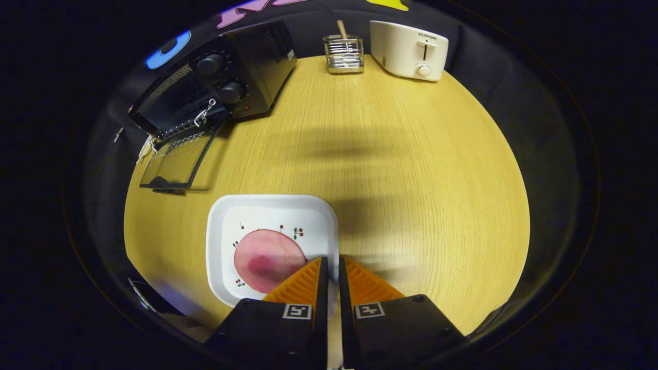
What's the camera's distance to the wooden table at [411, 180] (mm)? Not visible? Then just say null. roughly 171 millimeters
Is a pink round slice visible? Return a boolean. true
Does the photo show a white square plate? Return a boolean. true
